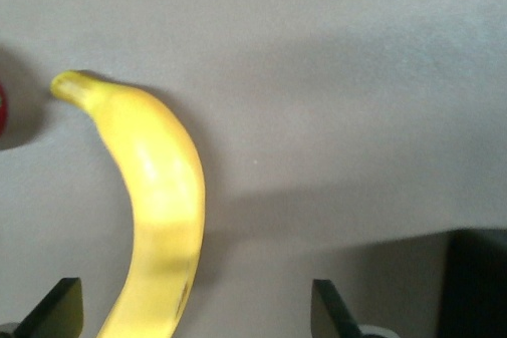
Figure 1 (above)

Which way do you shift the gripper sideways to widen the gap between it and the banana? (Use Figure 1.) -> right
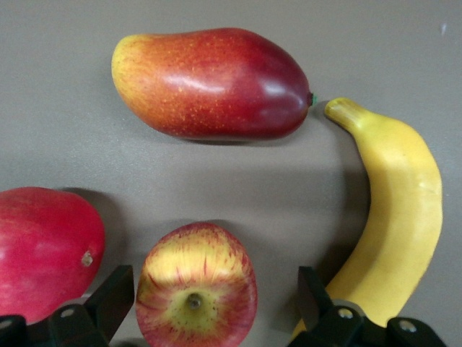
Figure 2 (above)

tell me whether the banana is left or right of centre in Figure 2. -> right
